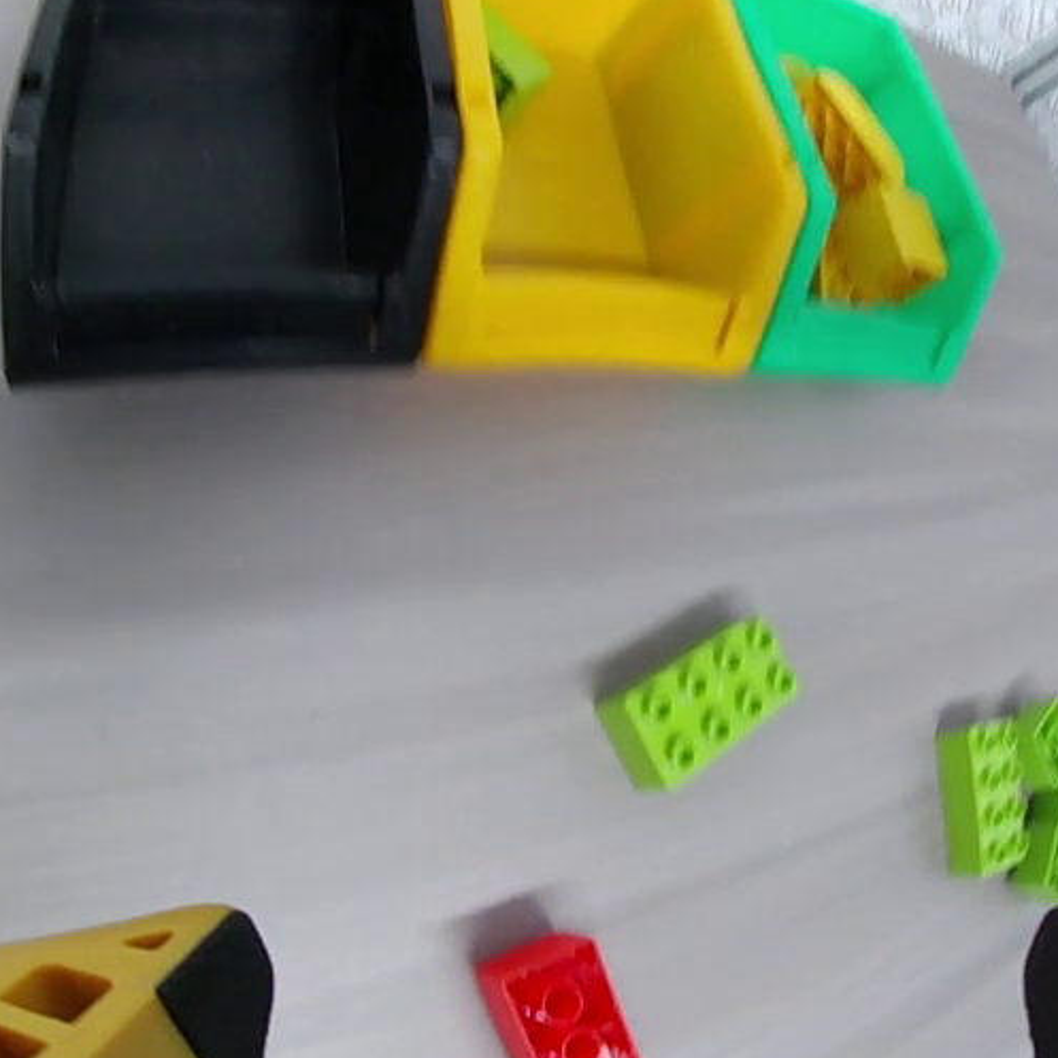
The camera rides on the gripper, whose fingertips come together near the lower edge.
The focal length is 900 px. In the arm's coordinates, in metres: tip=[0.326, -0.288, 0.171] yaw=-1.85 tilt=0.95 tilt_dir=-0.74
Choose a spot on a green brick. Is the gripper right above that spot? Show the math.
Green brick: pixel (514, 56)
Going straight down, the gripper lands at: (306, 901)
Offset right in the image ~ 0.023 m
Offset up in the image ~ 0.278 m
Image right, in the arm's axes = (cos(yaw), sin(yaw)) = (cos(-1.85), sin(-1.85)) = (-0.276, -0.961)
Image up, in the arm's axes = (-sin(yaw), cos(yaw)) = (0.961, -0.276)
Move = offset right * image right + offset up * image up = 0.023 * (-0.276, -0.961) + 0.278 * (0.961, -0.276) = (0.261, -0.099) m
Target = tip + move = (0.326, -0.288) + (0.261, -0.099) = (0.587, -0.387) m
Distance to move = sqrt(0.261**2 + (-0.099)**2) = 0.279 m
Lined up (within 0.02 m)? 0.279 >= 0.02, so no
